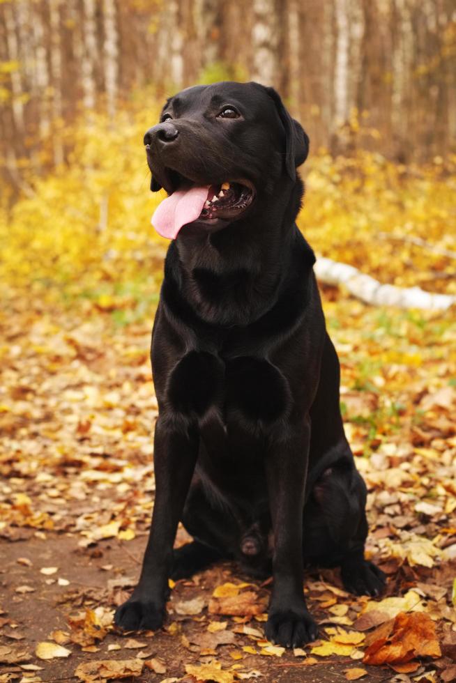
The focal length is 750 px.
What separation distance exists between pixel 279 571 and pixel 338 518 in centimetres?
34

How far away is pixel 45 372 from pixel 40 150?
610 inches

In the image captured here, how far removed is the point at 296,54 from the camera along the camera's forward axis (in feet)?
57.8

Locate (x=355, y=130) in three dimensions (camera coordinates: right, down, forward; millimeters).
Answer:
(1573, -2594, 9195)

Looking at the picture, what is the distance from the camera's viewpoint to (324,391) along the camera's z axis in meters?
2.80

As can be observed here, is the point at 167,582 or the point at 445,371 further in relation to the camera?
the point at 445,371

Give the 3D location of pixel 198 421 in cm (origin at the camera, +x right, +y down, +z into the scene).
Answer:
(-10, 28, 256)

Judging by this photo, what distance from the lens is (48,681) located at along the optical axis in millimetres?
2174

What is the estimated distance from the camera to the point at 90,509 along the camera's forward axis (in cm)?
379

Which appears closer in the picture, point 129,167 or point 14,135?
point 129,167

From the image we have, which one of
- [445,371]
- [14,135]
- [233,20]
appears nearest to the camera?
[445,371]

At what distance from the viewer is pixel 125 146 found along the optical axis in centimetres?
1009

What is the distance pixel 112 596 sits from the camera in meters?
2.79

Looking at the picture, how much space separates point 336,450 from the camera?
2.87 meters

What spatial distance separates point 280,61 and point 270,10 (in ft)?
2.29

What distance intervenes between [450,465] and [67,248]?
7.14m

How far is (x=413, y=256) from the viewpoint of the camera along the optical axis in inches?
324

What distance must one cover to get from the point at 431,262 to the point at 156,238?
341 cm

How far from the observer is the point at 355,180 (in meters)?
8.45

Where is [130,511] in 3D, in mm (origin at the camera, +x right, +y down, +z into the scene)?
(-489, 851, 3734)

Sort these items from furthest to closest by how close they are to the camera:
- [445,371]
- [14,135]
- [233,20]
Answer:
[14,135] > [233,20] > [445,371]

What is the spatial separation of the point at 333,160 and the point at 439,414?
7285 millimetres
